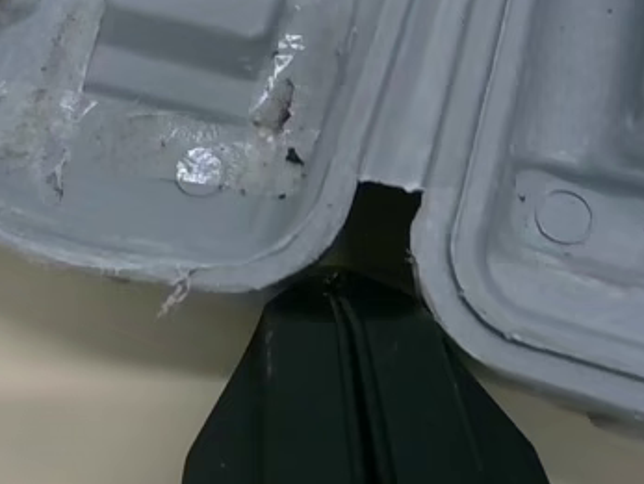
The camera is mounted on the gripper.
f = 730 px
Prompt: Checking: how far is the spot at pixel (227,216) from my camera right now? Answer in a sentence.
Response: The distance from the camera to the spot at pixel (227,216) is 93 mm.

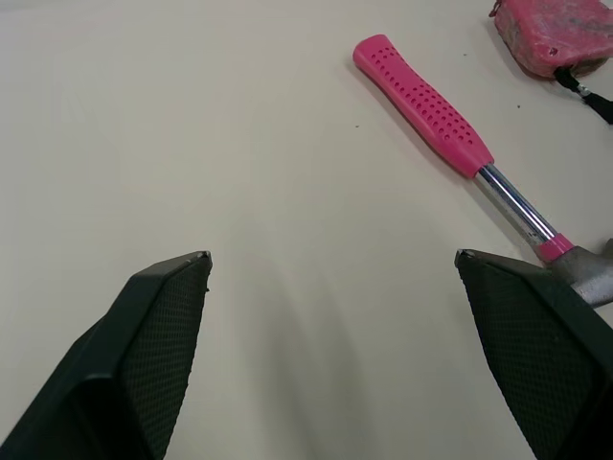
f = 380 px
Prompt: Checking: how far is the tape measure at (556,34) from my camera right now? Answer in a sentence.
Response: The distance from the camera to the tape measure at (556,34) is 217 mm.

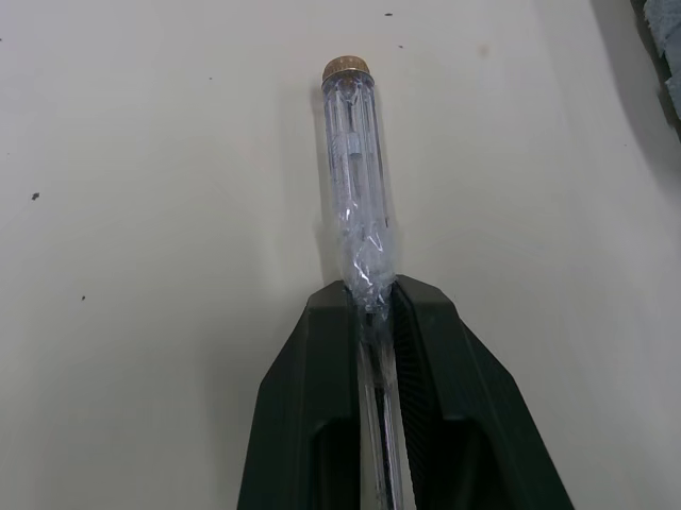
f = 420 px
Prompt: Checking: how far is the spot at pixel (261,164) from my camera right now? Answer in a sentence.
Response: The distance from the camera to the spot at pixel (261,164) is 114 mm.

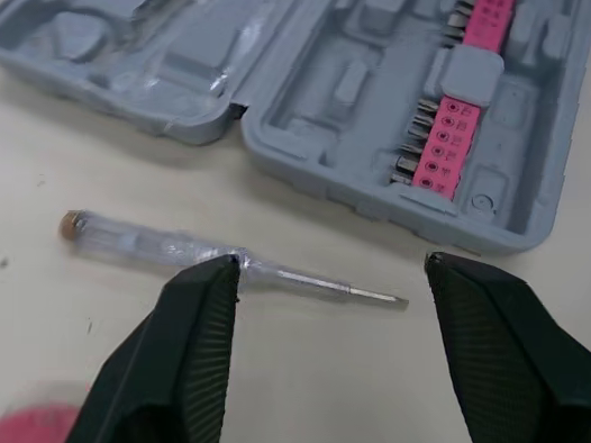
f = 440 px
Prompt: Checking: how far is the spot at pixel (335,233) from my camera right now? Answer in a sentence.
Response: The distance from the camera to the spot at pixel (335,233) is 171 mm.

